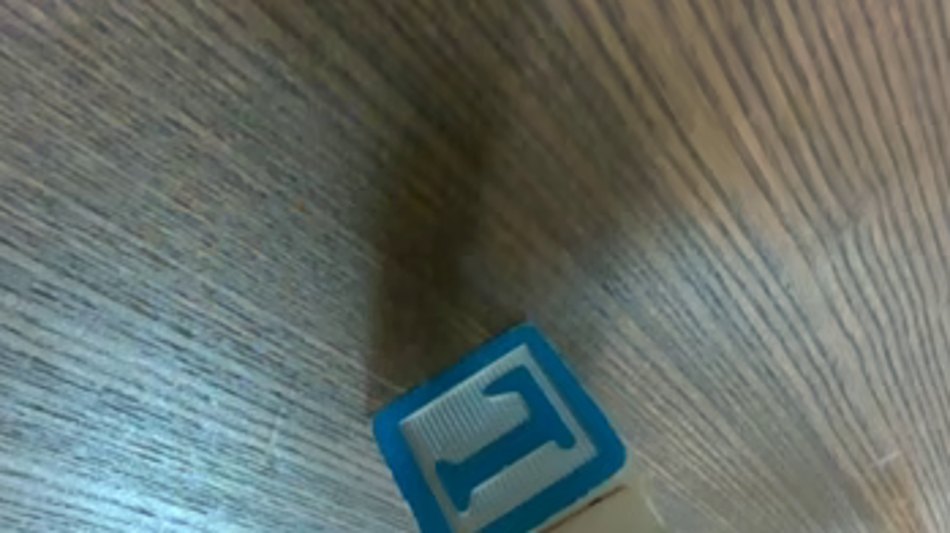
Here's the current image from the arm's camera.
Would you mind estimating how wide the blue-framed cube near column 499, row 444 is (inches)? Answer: 1.1 inches
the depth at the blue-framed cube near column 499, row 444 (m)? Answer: 0.121 meters
